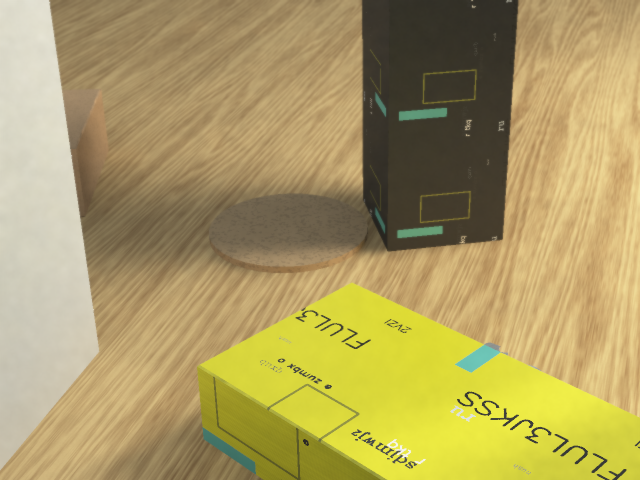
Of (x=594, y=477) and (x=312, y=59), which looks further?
(x=312, y=59)

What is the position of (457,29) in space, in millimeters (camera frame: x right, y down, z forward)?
(70, -107, 540)

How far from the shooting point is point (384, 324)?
456 millimetres

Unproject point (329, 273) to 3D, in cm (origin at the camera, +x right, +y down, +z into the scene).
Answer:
(0.5, 1.8, 57.4)

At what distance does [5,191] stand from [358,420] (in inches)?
6.45

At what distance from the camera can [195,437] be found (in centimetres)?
45.3

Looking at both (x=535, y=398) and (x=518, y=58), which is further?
(x=518, y=58)

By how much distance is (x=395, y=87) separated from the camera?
54.9 centimetres

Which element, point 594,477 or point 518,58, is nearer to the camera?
point 594,477

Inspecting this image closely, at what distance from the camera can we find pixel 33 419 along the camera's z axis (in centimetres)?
45.8

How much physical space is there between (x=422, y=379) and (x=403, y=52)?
7.61 inches

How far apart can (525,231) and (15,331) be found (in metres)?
0.304

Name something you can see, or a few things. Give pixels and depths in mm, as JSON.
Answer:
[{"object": "coaster", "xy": [288, 233], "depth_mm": 608}]

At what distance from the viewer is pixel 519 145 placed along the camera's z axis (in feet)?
2.374

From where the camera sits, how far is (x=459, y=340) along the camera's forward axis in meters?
0.444

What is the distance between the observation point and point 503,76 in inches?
21.90

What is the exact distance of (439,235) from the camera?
1.950 feet
